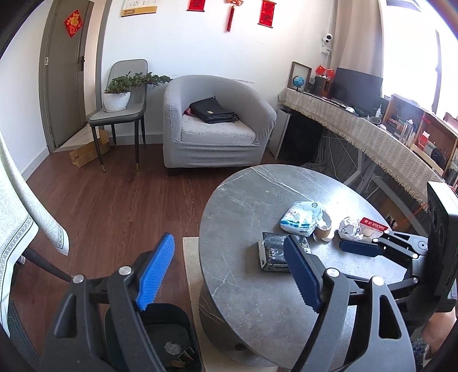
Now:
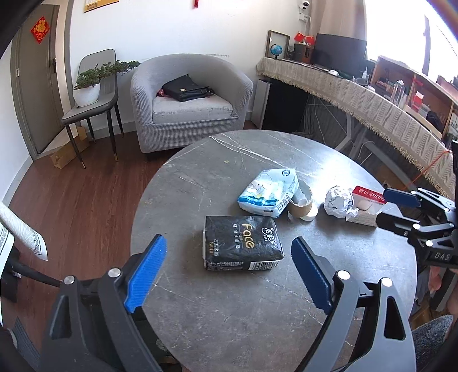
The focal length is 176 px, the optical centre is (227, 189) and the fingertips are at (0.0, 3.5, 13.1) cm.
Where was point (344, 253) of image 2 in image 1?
[351, 266]
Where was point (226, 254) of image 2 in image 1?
[280, 258]
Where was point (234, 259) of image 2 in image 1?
[285, 262]
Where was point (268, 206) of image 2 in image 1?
[303, 228]
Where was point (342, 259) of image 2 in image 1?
[349, 270]
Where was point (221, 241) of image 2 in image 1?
[275, 250]
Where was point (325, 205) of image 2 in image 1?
[339, 230]
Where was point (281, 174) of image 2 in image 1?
[311, 206]
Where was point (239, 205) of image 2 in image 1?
[281, 226]
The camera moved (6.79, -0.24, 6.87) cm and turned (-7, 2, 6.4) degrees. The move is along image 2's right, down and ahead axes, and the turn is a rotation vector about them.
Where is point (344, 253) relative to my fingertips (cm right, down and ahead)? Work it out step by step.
In image 1: (351, 266)
Lens distortion: too large to triangulate
Depth ~ 17.8 cm
Right of the camera ~ 15.0 cm
Down from the camera ~ 8.2 cm
From the fingertips = (right, down, depth) - fingertips = (15.0, 8.2, 17.8) - (0.0, 3.5, 13.1) = (15.0, 4.7, 4.7) cm
Is that point where the fingertips would close? no
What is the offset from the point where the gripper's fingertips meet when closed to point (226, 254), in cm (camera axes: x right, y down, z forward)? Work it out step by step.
In image 1: (280, 258)
Lens distortion: too large to triangulate
Depth ~ 14.6 cm
Right of the camera ~ -0.1 cm
Down from the camera ~ 5.6 cm
From the fingertips = (right, down, depth) - fingertips = (-0.1, 5.6, 14.6) - (0.0, 3.5, 13.1) = (-0.1, 2.1, 1.5) cm
Is that point where the fingertips would close? no
